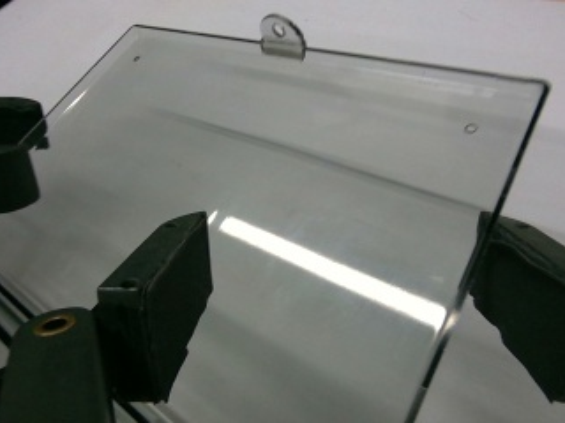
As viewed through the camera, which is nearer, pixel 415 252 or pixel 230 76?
pixel 415 252

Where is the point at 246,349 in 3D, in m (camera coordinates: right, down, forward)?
(-0.013, 0.050, 0.138)

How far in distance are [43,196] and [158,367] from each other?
0.641 feet

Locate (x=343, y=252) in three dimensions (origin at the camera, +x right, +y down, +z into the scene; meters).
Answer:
(0.024, 0.016, 0.148)

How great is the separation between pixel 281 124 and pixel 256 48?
7.8cm

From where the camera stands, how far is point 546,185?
5.46 inches

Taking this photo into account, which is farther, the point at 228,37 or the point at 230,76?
the point at 228,37

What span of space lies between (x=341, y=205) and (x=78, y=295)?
0.401 feet

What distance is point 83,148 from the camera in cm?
23.8

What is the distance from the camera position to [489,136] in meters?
0.158

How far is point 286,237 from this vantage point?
160 mm

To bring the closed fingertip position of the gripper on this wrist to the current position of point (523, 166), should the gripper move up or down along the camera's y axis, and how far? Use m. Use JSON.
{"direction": "up", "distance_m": 0.026}

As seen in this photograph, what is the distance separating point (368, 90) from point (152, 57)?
167 millimetres

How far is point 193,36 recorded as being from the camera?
0.281 metres

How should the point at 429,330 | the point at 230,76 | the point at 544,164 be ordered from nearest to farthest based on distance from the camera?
the point at 429,330 → the point at 544,164 → the point at 230,76

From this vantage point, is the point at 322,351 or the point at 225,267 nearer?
the point at 322,351

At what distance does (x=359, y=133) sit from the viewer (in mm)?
181

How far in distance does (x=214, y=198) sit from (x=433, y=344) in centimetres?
11.4

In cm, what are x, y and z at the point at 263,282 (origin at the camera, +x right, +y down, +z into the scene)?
(-0.7, 2.8, 15.1)

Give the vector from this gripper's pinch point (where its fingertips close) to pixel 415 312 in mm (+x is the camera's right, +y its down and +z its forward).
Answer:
(29, 26, 16)

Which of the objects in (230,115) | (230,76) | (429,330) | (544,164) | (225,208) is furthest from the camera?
(230,76)

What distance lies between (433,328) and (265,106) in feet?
0.472

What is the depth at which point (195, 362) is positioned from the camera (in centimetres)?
14.1

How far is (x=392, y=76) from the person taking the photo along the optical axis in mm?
197

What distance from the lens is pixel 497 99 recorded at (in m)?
0.169

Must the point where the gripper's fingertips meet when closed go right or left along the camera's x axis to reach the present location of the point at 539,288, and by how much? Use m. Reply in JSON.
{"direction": "right", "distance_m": 0.033}

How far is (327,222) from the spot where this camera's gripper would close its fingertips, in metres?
0.047
